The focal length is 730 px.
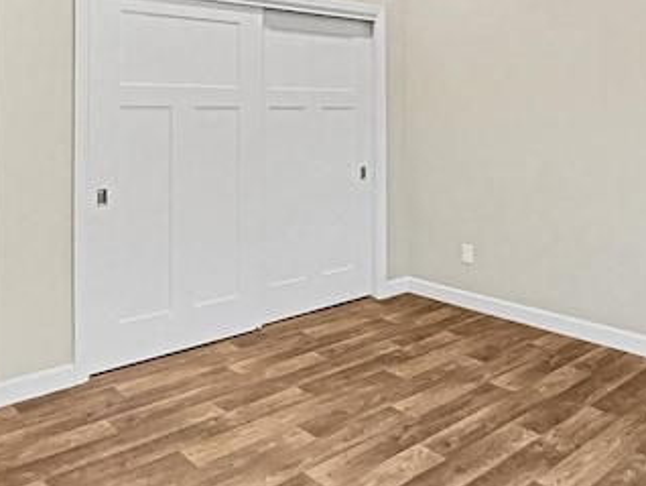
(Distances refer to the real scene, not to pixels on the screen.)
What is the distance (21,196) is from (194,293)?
1.12m

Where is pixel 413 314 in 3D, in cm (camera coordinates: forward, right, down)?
(498, 63, 50)

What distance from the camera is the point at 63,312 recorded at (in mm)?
3771

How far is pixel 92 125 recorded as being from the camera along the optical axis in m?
3.85

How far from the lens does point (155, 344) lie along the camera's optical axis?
420 cm

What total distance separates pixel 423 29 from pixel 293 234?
5.71 ft

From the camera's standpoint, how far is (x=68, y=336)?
379 cm

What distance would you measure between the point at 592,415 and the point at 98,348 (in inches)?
100

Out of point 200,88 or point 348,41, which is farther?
point 348,41

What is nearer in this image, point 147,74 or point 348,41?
point 147,74

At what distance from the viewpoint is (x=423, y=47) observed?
208 inches

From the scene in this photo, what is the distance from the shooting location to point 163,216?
4.18 meters

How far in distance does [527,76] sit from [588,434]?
244cm

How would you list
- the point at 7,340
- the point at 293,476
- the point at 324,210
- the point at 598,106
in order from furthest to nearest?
the point at 324,210 > the point at 598,106 > the point at 7,340 > the point at 293,476

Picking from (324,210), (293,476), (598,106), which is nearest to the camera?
(293,476)

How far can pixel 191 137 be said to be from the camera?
4281 millimetres

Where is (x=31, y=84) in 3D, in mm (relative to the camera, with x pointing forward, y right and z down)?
(3607, -1321, -708)

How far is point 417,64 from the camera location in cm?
532

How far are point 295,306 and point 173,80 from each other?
1.62 m

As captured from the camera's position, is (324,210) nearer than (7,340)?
No

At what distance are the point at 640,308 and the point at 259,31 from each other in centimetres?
278

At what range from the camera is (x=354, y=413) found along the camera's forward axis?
338 cm

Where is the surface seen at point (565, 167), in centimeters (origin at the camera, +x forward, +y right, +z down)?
(446, 150, -46)
